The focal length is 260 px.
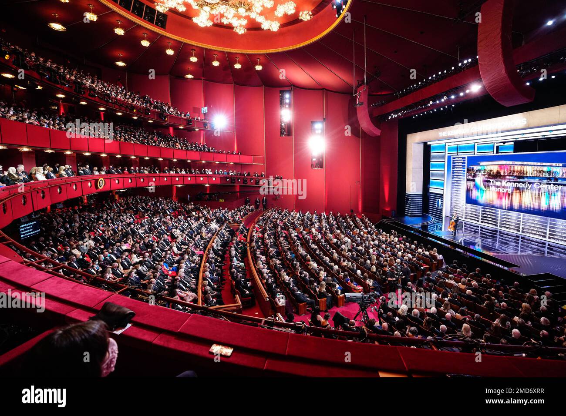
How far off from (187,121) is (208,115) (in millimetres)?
2717

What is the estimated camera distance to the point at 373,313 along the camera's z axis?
7.62 meters

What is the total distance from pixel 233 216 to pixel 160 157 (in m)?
6.39

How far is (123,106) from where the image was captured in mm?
16688

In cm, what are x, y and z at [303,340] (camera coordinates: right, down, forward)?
(16, 104, 207)

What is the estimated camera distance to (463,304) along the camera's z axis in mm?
7395

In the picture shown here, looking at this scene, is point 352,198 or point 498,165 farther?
point 352,198

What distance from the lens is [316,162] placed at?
24469 millimetres

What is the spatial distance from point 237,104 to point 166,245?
55.6 ft

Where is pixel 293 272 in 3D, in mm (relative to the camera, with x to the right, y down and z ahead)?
(385, 2433, 9914)

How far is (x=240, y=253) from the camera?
11.6 metres

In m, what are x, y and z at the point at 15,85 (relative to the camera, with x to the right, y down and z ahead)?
(-12.35, -5.65, 12.18)

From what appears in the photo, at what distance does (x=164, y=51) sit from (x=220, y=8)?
6208 mm

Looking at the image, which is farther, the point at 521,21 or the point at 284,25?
the point at 284,25

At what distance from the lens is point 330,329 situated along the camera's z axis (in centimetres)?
281

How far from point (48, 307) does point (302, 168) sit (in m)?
23.2

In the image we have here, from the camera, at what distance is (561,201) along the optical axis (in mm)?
10641

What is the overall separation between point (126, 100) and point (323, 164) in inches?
630

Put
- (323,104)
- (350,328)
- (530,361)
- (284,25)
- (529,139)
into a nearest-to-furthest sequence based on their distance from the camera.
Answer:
1. (530,361)
2. (350,328)
3. (529,139)
4. (284,25)
5. (323,104)

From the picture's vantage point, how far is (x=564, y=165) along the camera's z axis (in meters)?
10.4

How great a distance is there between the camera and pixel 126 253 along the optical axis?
974 cm

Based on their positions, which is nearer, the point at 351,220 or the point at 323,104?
the point at 351,220

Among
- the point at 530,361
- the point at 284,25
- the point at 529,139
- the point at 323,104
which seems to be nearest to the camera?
the point at 530,361
